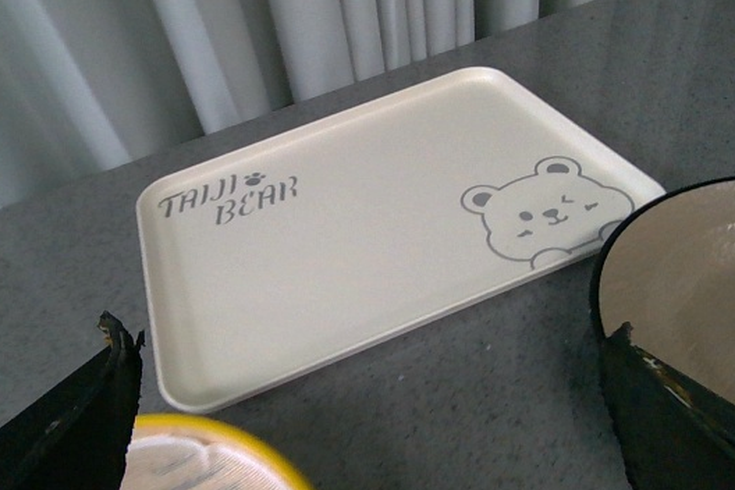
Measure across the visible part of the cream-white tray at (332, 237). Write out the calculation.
Real span ≈ 38.4 cm
Edges: (150, 309), (589, 136)
Apparent span = √((589 − 150)² + (309 − 136)²) = 472 px
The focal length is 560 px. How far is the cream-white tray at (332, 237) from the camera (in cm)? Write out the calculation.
Depth = focal length × real span / apparent span = 560 × 38.4 / 472 = 45.6 cm
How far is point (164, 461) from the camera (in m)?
0.296
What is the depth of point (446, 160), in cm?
50.8
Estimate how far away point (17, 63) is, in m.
0.546
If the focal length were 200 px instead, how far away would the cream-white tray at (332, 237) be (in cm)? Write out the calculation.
Depth = focal length × real span / apparent span = 200 × 38.4 / 472 = 16.3 cm
